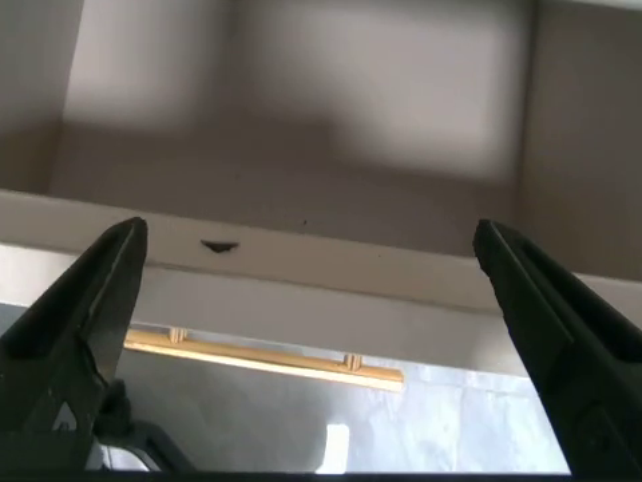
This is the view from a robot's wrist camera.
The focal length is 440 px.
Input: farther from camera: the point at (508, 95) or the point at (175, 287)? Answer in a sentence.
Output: Measured from the camera, the farther of the point at (508, 95) and the point at (175, 287) is the point at (508, 95).
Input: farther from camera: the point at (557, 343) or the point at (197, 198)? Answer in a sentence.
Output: Measured from the camera, the farther of the point at (557, 343) and the point at (197, 198) is the point at (197, 198).
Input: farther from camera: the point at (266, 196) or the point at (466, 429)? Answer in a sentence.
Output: Measured from the camera, the farther of the point at (266, 196) and the point at (466, 429) is the point at (466, 429).
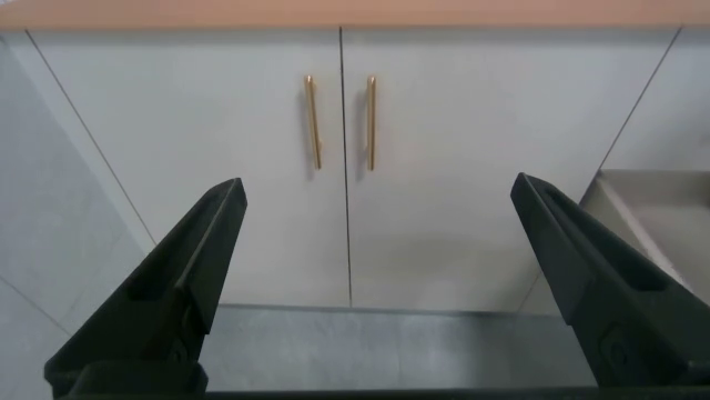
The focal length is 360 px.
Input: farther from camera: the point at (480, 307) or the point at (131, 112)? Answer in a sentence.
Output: Measured from the camera, the farther of the point at (480, 307) and the point at (131, 112) is the point at (480, 307).
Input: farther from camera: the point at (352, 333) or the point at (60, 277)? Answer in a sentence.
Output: Measured from the camera, the farther of the point at (352, 333) and the point at (60, 277) is the point at (352, 333).
